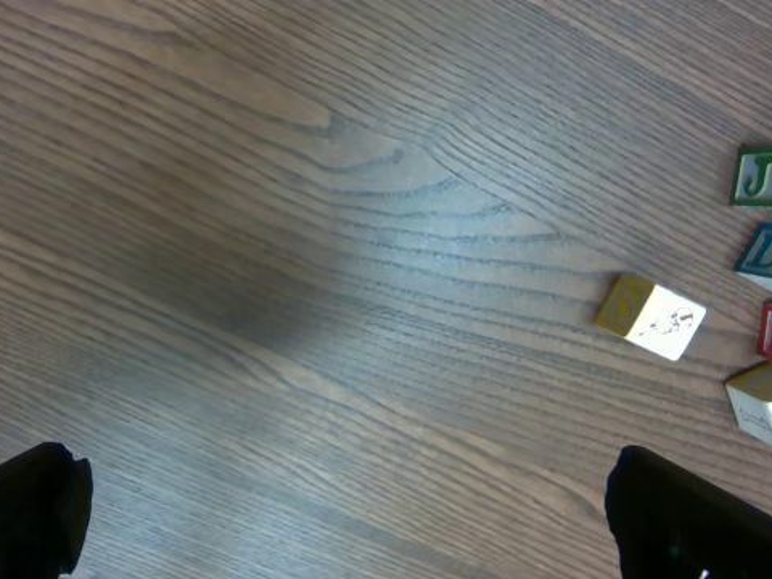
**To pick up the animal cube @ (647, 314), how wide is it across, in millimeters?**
29

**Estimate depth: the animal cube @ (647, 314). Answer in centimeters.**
25.1

